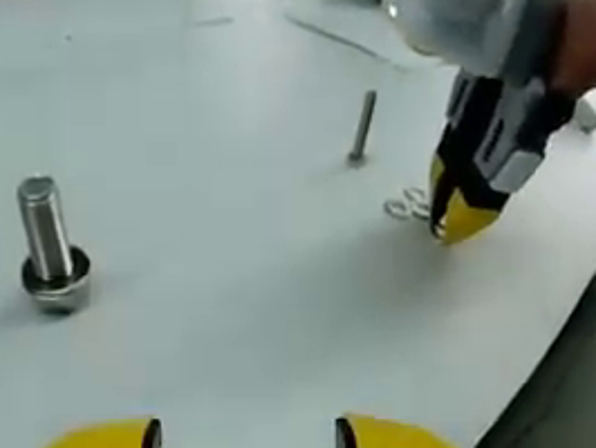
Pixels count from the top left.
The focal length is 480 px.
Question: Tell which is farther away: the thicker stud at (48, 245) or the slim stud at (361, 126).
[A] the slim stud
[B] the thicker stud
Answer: [A]

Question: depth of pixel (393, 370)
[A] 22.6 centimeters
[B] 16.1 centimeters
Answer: [A]

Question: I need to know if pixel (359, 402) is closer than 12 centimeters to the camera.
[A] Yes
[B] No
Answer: [B]

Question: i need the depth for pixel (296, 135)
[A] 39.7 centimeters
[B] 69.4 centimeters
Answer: [A]

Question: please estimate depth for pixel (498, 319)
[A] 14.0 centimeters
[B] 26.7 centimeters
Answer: [B]

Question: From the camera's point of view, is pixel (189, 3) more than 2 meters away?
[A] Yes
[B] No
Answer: [B]

